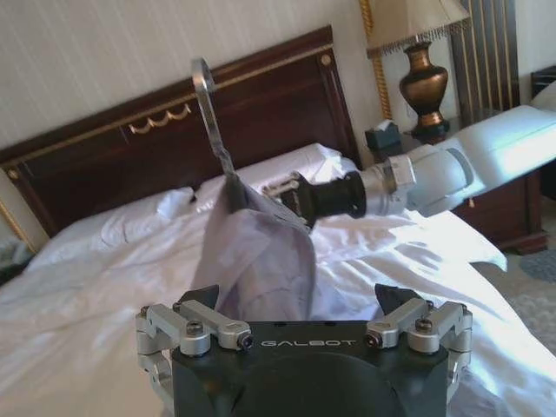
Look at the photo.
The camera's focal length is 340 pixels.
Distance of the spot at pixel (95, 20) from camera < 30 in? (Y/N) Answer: N
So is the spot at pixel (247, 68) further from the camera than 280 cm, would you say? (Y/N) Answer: N
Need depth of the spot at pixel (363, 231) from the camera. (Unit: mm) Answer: About 912 mm.
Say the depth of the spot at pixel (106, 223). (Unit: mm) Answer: Estimated at 1774 mm.
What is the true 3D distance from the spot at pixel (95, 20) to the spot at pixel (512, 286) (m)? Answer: roughly 2.295 m
